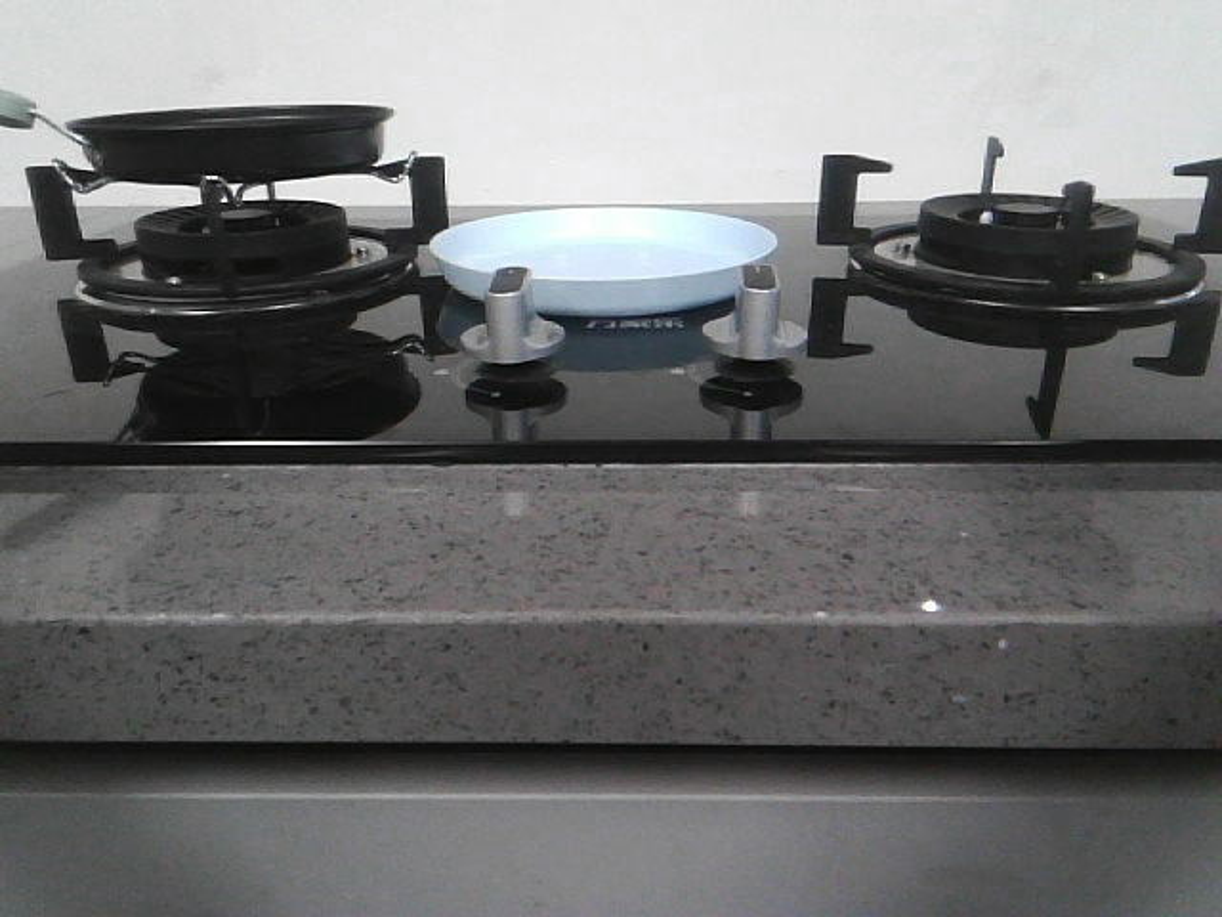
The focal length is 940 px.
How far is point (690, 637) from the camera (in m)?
0.234
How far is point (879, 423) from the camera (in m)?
0.849
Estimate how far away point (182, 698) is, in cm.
24.4
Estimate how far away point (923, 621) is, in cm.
23.3
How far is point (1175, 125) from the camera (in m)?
0.756
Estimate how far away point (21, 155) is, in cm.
78.8
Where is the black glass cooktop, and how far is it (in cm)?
(621, 390), 85.2 cm
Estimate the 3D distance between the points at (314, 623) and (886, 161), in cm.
67.2
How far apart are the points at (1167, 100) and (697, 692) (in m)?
0.746
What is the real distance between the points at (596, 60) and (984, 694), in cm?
64.2
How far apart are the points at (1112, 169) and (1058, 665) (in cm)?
67.5
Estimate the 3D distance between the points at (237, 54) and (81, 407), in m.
0.355
